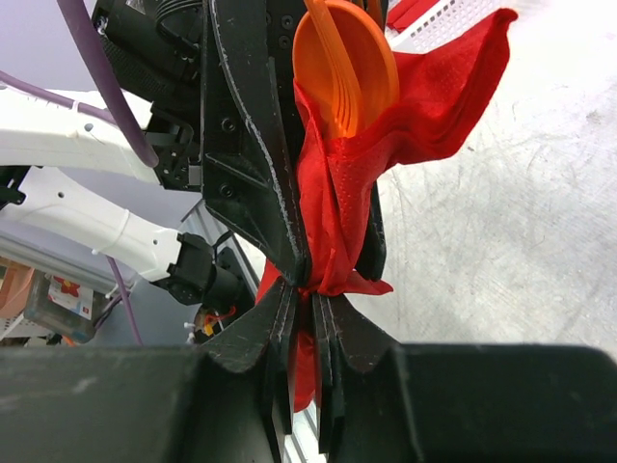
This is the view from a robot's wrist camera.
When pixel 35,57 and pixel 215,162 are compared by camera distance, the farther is pixel 35,57.
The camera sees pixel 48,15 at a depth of 568 millimeters.
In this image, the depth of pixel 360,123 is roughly 108 millimeters.
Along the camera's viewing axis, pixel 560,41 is 481 millimeters out.
